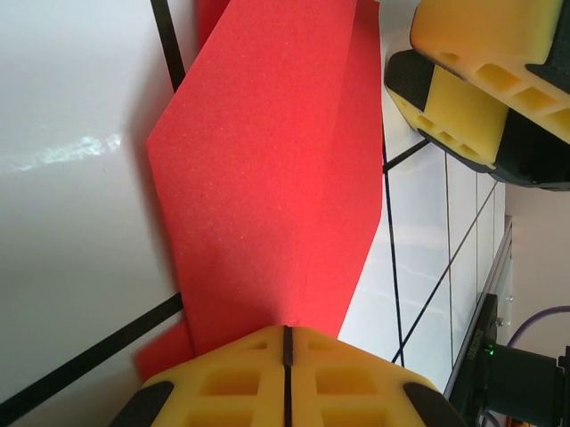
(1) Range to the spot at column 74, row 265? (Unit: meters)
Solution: 0.060 meters.
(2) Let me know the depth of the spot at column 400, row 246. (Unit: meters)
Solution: 0.180 meters.
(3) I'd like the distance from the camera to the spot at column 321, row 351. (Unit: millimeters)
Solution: 76 millimeters.
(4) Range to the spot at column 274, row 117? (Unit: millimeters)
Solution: 86 millimeters.
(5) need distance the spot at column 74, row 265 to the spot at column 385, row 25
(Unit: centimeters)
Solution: 14.9 centimeters.
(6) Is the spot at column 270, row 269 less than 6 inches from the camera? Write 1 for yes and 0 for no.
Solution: 1
